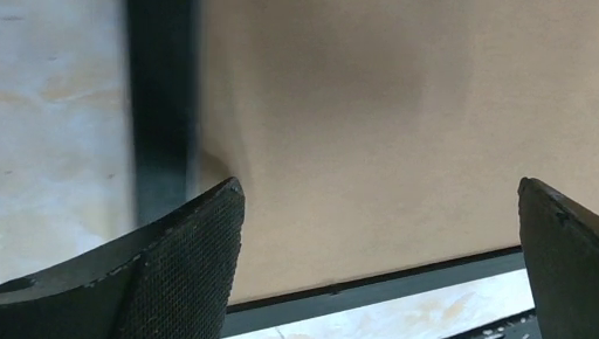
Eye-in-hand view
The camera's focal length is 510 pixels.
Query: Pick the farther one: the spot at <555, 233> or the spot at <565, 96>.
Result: The spot at <565, 96>
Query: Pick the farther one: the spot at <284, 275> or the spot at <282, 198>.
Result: The spot at <284, 275>
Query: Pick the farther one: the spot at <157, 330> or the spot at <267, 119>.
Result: The spot at <267, 119>
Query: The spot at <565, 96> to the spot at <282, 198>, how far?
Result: About 12.3 cm
